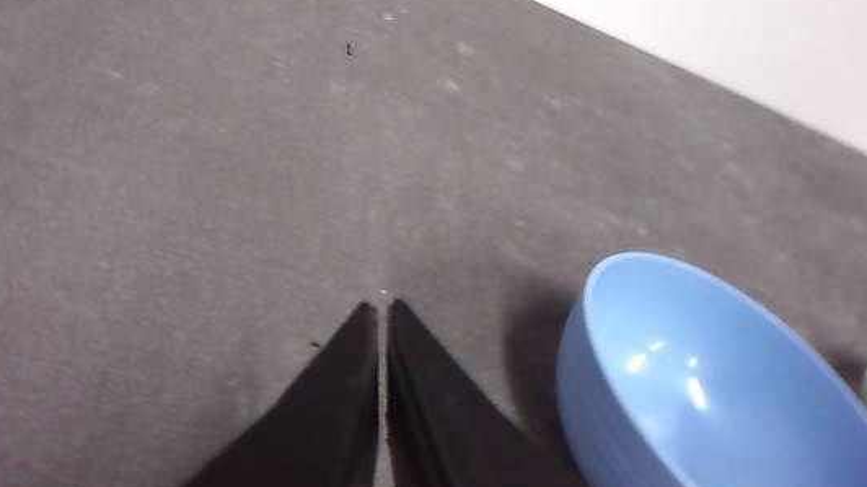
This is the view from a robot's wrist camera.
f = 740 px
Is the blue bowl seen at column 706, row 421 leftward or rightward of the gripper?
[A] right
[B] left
A
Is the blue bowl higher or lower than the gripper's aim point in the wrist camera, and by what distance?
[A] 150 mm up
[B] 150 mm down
B
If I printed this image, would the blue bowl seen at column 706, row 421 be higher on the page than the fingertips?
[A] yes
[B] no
B
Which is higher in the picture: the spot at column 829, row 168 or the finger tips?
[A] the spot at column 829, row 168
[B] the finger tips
A
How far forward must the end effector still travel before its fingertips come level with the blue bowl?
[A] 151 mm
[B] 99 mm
A
